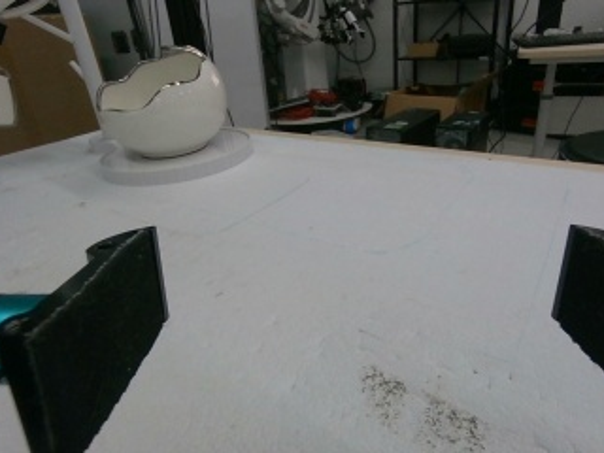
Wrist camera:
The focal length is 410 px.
So how far away from us is the surface at (193, 361) in this picture, in mm? Just the number.
187
The surface at (206, 310) is how far from the camera, in mm? Just the number.
220
Can you see whether the surface at (461, 278) or the surface at (410, 116) is farther from the camera?
surface at (410, 116)
What's the depth of the surface at (114, 321) in this frame, in mm? Just the number.
74
